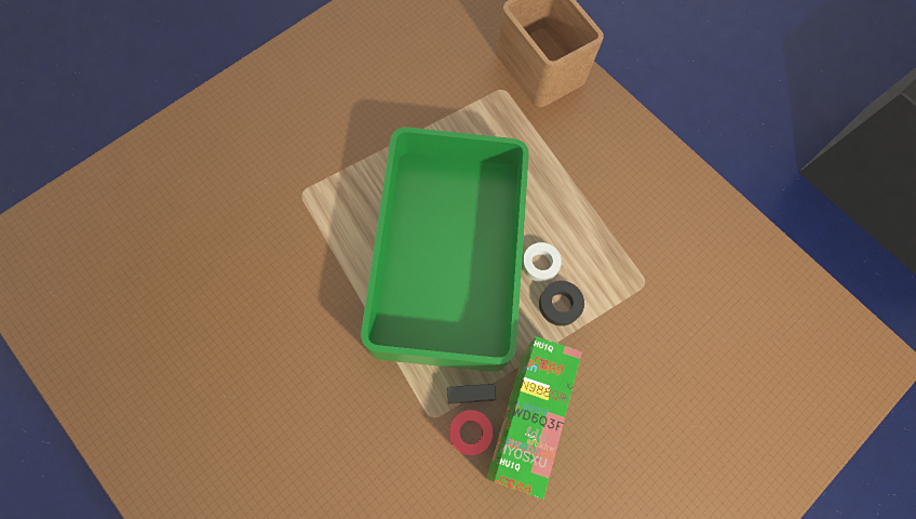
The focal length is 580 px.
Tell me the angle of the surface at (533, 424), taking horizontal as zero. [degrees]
0 deg.
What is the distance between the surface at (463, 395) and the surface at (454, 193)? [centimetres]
31.6 centimetres.
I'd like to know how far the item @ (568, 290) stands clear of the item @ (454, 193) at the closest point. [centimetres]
3.8 centimetres.
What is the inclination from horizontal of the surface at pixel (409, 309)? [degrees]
0 deg.
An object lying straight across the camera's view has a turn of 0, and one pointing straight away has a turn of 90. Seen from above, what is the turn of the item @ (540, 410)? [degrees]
72 deg.
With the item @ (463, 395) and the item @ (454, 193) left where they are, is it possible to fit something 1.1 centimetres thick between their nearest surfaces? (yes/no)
Yes.
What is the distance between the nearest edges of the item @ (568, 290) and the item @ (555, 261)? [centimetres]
0.8 centimetres.
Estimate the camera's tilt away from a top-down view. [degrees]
19 deg.
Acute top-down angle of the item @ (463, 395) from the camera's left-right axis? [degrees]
4 deg.
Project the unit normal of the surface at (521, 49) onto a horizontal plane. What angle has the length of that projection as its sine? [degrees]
90 deg.
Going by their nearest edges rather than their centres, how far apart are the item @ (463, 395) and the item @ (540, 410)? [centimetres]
2.0 centimetres.
